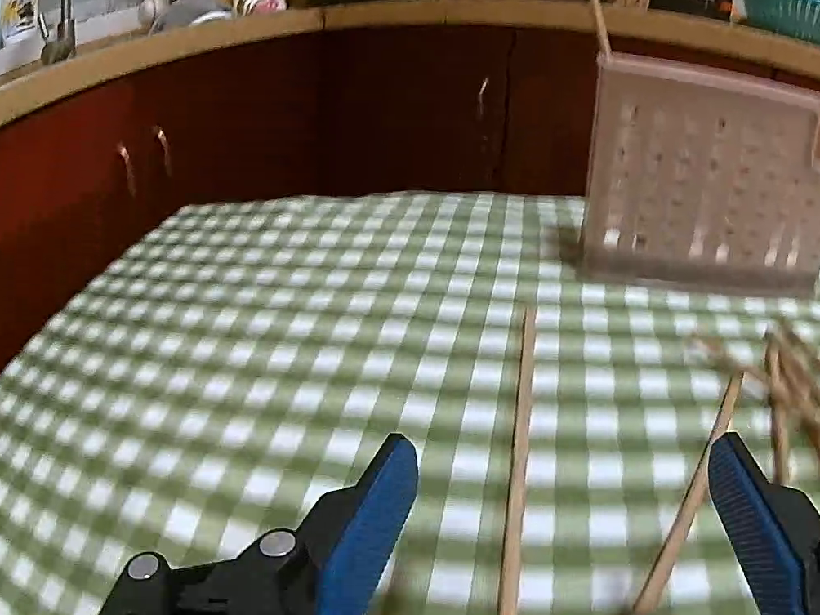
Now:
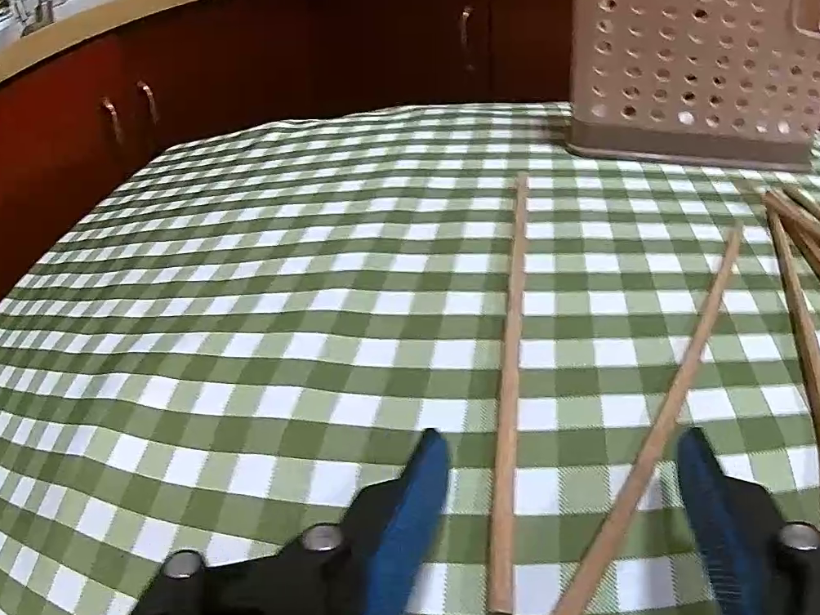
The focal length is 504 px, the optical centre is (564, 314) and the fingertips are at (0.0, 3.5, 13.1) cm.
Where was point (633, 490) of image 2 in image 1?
out of view
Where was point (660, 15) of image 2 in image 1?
[678, 144]
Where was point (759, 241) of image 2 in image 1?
[755, 395]
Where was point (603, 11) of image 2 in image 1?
[622, 138]
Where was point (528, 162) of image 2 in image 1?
[538, 288]
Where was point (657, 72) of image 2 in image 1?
[671, 202]
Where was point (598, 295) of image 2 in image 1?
[597, 454]
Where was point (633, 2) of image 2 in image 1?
[653, 131]
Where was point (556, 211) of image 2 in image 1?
[562, 353]
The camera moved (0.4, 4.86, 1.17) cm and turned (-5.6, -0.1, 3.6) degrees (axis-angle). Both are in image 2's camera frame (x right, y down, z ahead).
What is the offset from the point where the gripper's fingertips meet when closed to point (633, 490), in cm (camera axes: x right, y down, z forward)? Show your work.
In image 1: out of view, so can't triangulate
Depth by eye ≈ 13.3 cm
Right of the camera ≈ 1.9 cm
Down from the camera ≈ 4.9 cm
From the fingertips = (right, down, depth) - fingertips = (1.9, 4.9, 13.3) - (0.0, 3.5, 13.1) = (1.9, 1.4, 0.2) cm
Would closing now pinch that exact spot? maybe
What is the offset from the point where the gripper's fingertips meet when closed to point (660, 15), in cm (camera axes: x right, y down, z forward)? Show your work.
In image 1: (678, 144)
Lens distortion: too large to triangulate
Depth by eye ≈ 26.1 cm
Right of the camera ≈ 5.7 cm
Down from the camera ≈ -18.0 cm
From the fingertips = (right, down, depth) - fingertips = (5.7, -18.0, 26.1) - (0.0, 3.5, 13.1) = (5.7, -21.5, 13.0) cm
Would closing now pinch that exact spot? no
